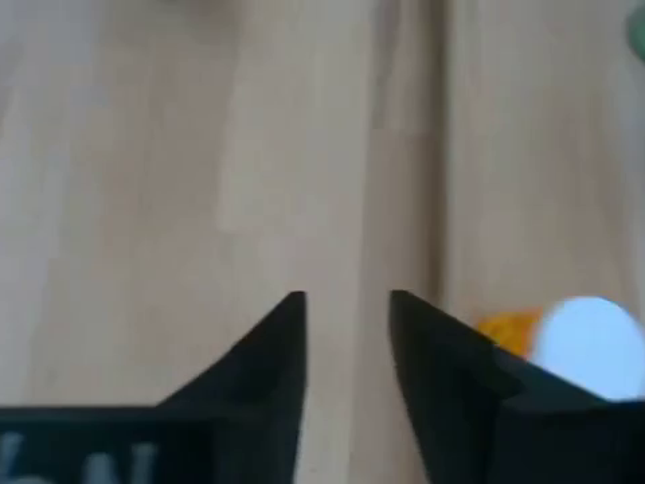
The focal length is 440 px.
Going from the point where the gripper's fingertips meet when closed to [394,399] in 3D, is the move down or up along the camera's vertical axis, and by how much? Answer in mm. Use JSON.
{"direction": "down", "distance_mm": 78}

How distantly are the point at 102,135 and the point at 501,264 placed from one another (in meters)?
0.258

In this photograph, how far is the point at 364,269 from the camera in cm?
28.1

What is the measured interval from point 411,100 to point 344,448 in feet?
0.770

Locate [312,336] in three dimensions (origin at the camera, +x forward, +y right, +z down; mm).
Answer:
(268, -7, 58)

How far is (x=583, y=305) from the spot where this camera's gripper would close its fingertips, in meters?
0.120

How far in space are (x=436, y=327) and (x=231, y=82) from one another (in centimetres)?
25.9

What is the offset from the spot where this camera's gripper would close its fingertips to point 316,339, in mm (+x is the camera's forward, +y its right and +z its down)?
(159, -10, 42)

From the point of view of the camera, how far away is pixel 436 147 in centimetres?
30.6

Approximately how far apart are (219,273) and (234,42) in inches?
6.43

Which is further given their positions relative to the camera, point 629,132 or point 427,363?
point 629,132

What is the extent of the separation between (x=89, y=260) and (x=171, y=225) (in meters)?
0.053

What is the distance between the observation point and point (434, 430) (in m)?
0.080

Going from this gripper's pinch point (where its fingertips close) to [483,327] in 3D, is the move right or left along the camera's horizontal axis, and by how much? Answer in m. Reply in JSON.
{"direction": "right", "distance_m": 0.076}

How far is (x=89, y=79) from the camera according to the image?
0.921 ft

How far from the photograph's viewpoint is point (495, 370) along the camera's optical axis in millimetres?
67

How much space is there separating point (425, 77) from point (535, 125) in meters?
0.088

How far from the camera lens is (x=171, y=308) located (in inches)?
10.23

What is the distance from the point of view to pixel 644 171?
27.0 cm

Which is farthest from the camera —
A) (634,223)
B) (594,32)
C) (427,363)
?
(594,32)

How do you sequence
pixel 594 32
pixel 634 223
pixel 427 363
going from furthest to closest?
pixel 594 32
pixel 634 223
pixel 427 363

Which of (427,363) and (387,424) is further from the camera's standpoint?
(387,424)

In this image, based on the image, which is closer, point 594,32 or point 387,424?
point 387,424

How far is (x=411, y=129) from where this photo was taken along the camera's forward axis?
306mm

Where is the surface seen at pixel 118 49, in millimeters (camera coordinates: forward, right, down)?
(288, -139, -132)

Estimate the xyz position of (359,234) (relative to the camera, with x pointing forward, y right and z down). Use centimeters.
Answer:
(28.6, 2.4, -0.5)

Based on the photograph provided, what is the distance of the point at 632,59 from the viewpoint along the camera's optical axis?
287mm
